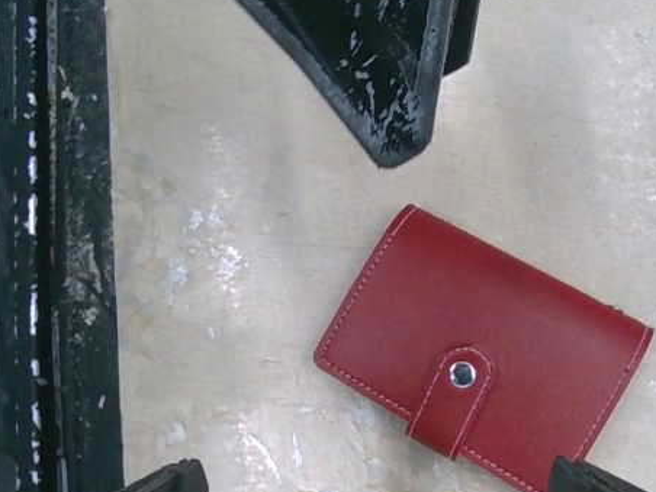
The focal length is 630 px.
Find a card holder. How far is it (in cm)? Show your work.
Location: (466, 341)
Edge pixels: (352, 285), (604, 423)
Apparent size = √((604 - 352)² + (423 - 285)²) = 287 px
True size ≈ 10.4 cm
Distance from the camera = focal length · true size / apparent size = 630 · 10.4 / 287 = 22.8 cm
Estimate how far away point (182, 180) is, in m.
0.279
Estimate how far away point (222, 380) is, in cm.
26.3
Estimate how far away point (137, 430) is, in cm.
26.5
